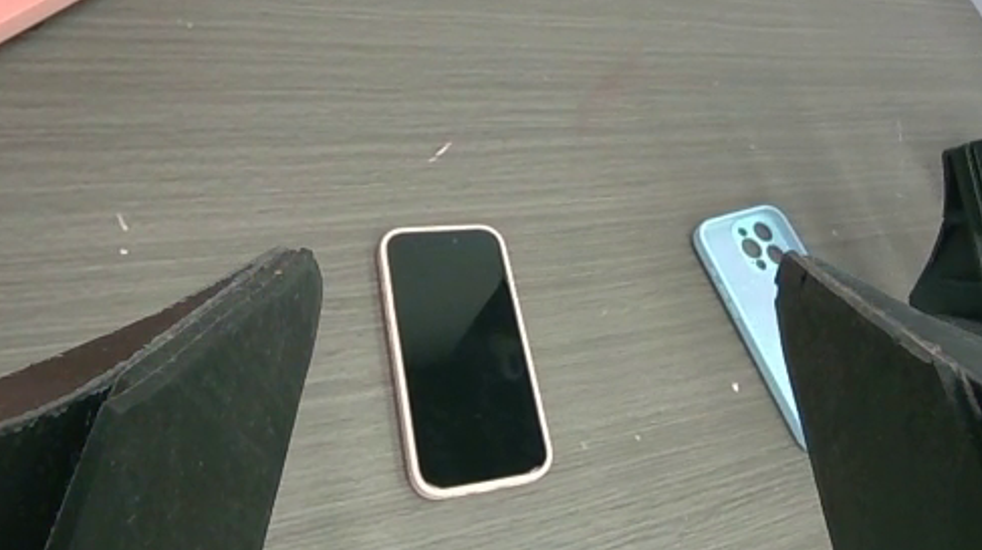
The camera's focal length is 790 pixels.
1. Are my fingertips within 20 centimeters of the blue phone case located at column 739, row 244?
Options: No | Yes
No
